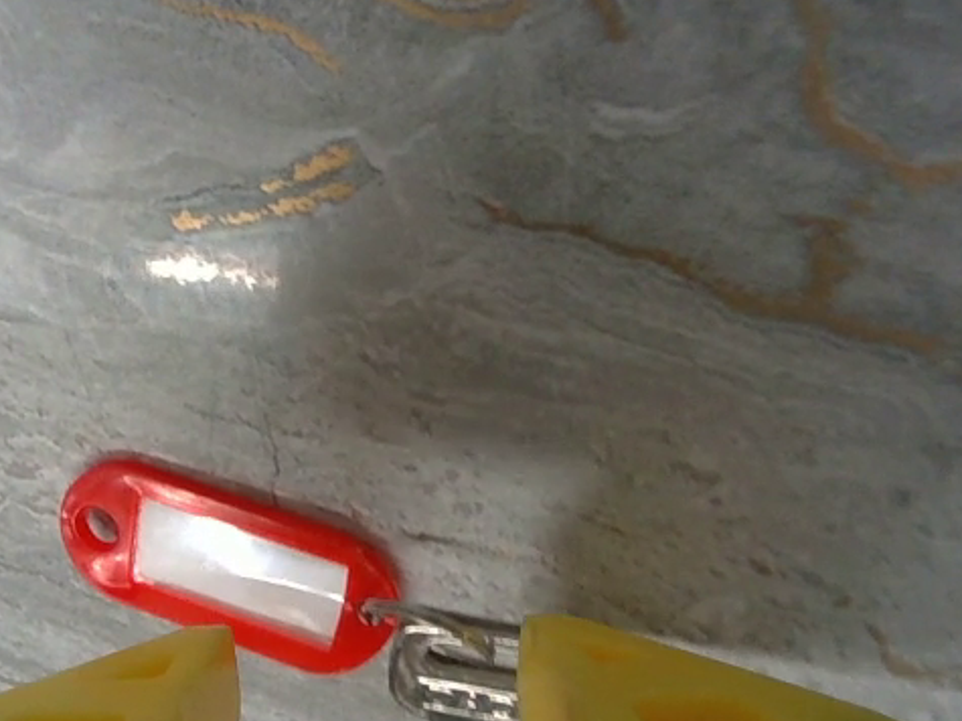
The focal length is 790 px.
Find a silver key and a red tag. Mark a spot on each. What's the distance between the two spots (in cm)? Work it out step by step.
Silver key: at (452, 673), depth ≈ 10.8 cm
Red tag: at (191, 551), depth ≈ 11.1 cm
Gap across the image ≈ 4.0 cm
Depth gap = 11.1 − 10.8 = 0.3 cm
Total distance = √(gap across the image² + depth gap²) = √(4.0² + 0.3²) = 4.0 cm
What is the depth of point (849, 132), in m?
0.063
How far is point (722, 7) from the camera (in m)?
0.061
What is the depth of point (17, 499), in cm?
11.8
